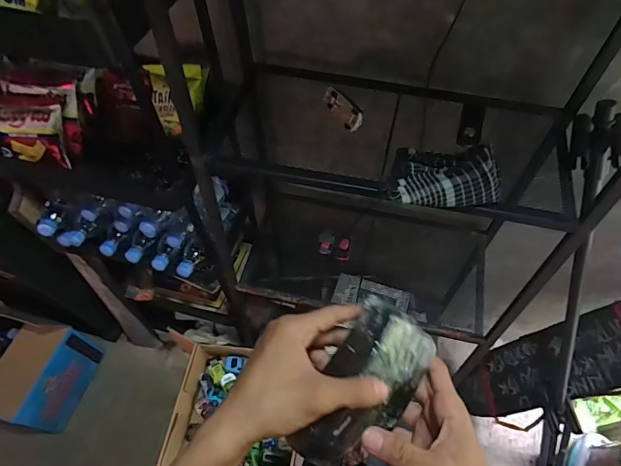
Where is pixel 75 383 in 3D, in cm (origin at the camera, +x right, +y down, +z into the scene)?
(-75.0, 48.1, 133.3)

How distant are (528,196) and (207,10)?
73.9cm

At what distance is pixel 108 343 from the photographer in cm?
150.8

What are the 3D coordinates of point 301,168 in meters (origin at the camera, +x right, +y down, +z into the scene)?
(-0.021, -0.161, 1.018)

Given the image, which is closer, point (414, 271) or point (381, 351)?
point (381, 351)

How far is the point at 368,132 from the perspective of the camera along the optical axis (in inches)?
33.02

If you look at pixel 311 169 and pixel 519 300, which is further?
pixel 311 169

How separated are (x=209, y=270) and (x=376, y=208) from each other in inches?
17.03

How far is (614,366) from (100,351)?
1.573 m

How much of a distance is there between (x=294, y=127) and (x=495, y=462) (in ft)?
4.004

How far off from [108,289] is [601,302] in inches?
52.93

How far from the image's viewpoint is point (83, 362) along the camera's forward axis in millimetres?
1353

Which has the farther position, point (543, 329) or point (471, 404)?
point (471, 404)

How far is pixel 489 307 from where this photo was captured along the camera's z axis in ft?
3.285

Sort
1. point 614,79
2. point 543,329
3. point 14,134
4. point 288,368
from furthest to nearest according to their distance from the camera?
point 543,329, point 14,134, point 614,79, point 288,368

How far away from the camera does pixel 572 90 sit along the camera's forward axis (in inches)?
24.83

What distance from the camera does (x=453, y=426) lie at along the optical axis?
0.306m

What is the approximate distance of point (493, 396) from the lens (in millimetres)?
1274

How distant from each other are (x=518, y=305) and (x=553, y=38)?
1.449ft

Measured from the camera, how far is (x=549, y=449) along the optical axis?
45.89 inches

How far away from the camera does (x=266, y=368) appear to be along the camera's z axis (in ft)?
0.943

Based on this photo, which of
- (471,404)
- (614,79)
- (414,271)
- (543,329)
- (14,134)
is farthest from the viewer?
(414,271)

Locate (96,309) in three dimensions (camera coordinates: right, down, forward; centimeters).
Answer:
(-77.9, 27.8, 152.1)
